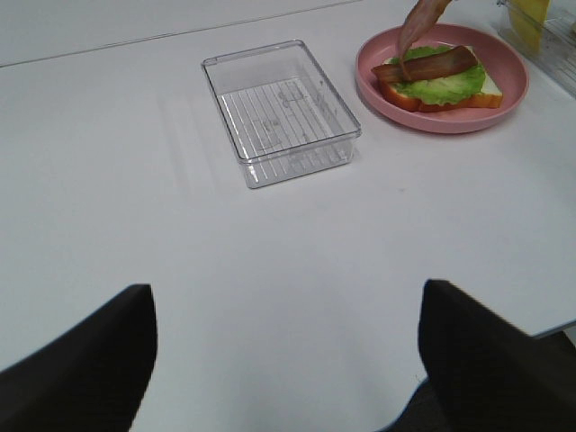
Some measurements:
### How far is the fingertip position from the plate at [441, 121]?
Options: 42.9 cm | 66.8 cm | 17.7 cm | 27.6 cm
42.9 cm

